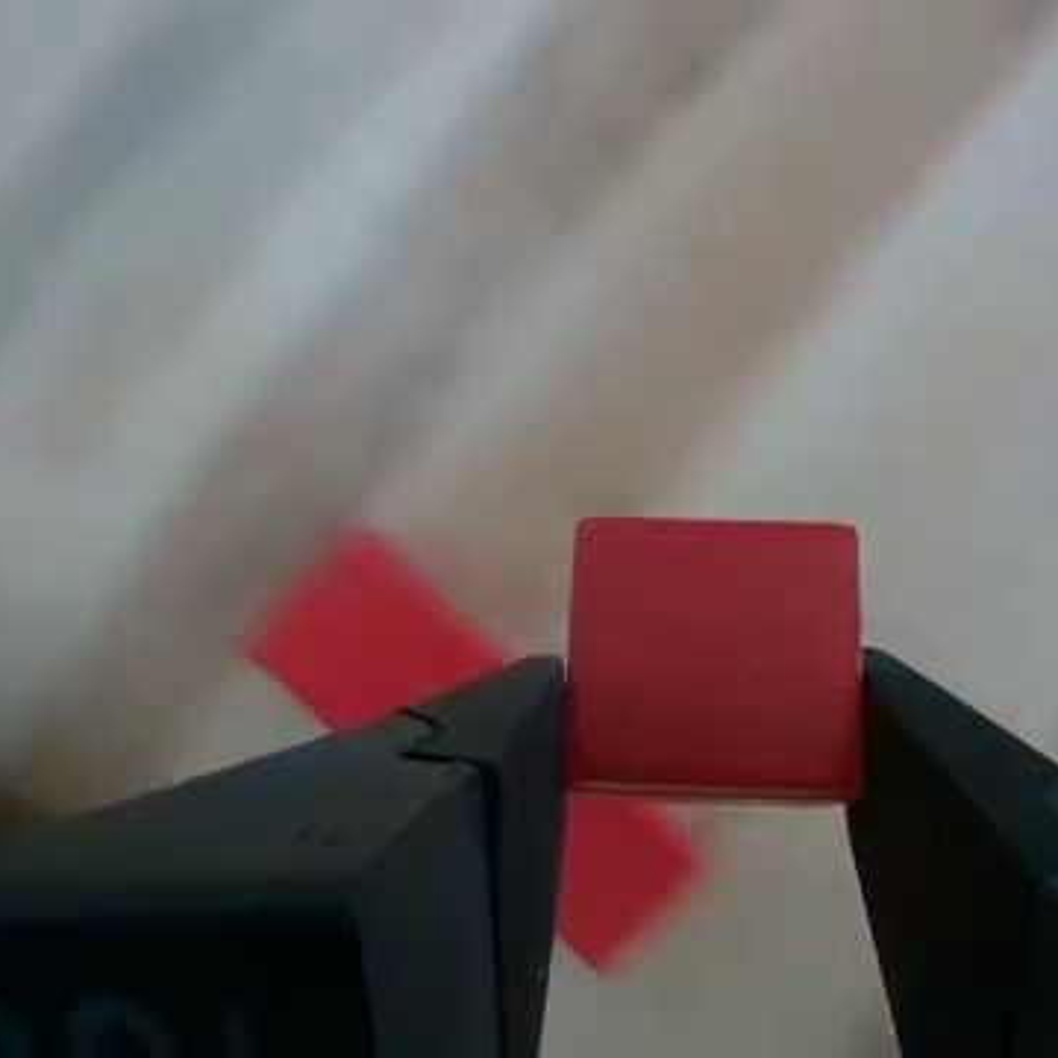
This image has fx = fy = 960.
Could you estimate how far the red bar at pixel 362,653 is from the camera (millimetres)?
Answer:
178 mm.
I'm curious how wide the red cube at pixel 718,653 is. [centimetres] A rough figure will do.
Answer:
3 cm.
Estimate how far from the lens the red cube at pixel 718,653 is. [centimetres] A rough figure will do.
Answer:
10 cm.
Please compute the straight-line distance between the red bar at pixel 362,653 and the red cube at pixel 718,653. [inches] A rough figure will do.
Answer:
4 in.
